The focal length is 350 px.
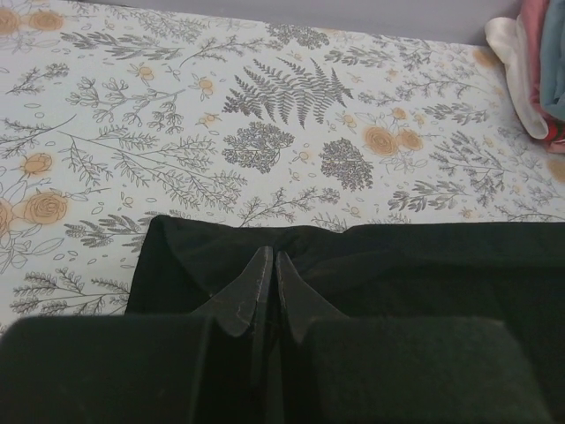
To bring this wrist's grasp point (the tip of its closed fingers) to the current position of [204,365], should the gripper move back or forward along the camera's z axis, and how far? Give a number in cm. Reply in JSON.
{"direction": "back", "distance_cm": 11.6}

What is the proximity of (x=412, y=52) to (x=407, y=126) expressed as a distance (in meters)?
0.146

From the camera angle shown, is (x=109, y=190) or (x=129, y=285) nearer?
(x=129, y=285)

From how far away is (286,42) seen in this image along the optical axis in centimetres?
40.7

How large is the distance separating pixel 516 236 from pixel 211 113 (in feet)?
1.086

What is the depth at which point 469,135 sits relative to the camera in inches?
16.62

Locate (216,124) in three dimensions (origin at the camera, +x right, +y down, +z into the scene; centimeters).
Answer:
(-5.5, -8.6, 32.5)

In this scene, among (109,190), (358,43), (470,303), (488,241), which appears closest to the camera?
(109,190)

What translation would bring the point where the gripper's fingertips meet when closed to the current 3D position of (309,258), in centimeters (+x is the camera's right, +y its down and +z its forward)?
(2.9, 1.7, 13.1)

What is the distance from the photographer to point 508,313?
311mm

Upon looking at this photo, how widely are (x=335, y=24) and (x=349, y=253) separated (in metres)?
0.330

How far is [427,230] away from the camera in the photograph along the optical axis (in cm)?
33.1

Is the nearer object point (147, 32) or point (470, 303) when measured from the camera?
point (470, 303)

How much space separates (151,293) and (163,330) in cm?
22.0

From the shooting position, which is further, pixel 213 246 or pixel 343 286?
pixel 343 286

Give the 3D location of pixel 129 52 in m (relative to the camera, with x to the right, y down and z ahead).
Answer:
(-0.143, -0.159, 0.336)

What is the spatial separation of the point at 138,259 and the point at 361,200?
0.669 feet

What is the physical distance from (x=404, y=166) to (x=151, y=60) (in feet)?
0.920

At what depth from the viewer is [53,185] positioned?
258 mm

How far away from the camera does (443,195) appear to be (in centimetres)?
36.4

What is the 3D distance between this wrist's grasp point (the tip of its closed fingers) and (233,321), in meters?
0.076

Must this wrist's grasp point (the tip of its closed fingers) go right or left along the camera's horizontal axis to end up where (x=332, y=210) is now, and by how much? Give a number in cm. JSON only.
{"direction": "right", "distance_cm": 5.3}

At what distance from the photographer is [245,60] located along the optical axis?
0.375 m

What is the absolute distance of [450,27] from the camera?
0.509 metres

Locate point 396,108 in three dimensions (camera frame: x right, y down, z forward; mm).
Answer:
(144, -127, 408)

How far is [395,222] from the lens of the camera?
0.331 metres

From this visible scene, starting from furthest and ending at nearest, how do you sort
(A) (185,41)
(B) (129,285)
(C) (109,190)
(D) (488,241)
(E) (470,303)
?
(A) (185,41)
(D) (488,241)
(E) (470,303)
(C) (109,190)
(B) (129,285)
